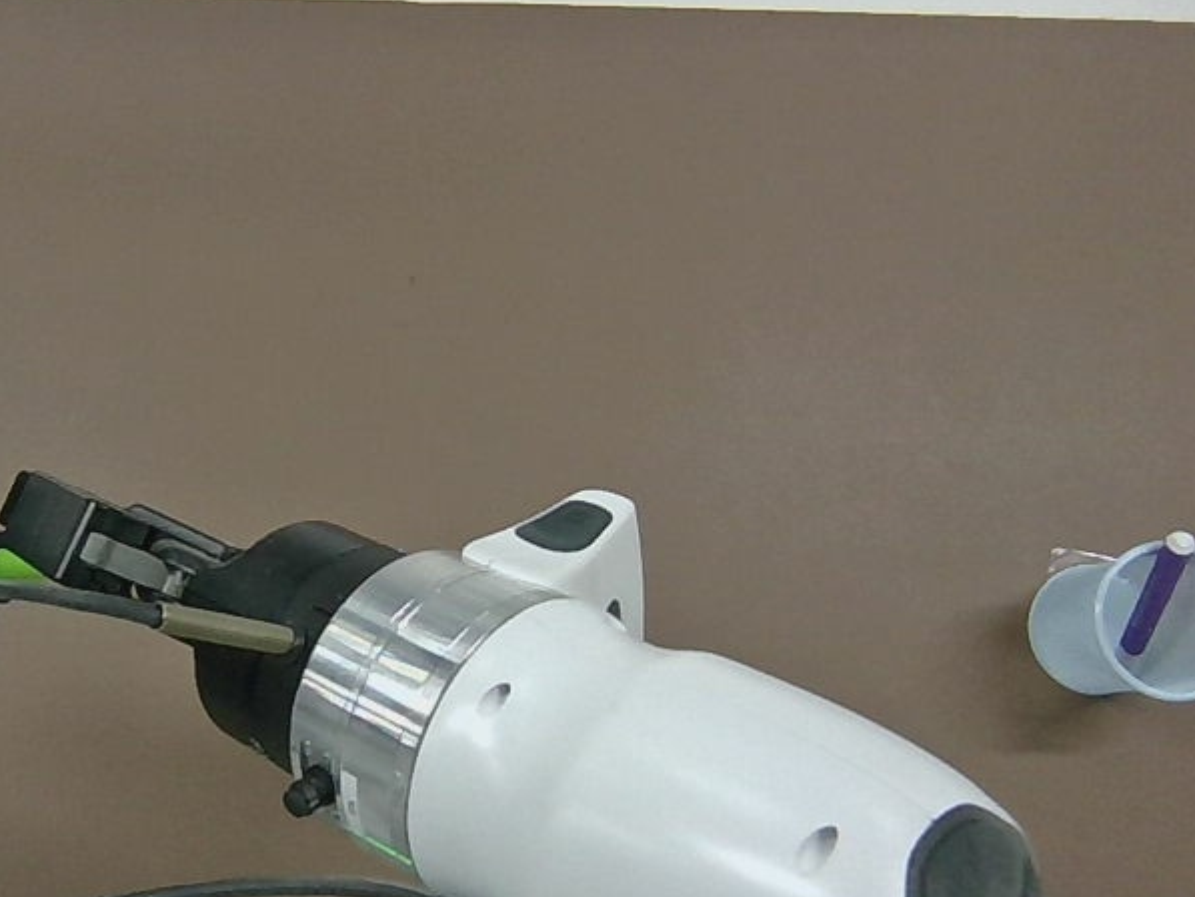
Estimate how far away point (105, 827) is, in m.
0.853
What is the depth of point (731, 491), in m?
0.889
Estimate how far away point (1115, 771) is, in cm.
86.2
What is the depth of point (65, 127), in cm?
92.4
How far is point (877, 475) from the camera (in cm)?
89.3
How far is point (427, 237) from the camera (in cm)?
92.0
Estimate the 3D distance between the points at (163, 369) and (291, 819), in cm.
30.1
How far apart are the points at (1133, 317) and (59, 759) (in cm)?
75.3
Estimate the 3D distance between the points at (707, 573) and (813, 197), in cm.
26.8
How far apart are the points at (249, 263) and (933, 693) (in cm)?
52.3
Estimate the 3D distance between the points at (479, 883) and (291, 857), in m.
0.531
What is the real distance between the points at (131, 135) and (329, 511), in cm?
29.1
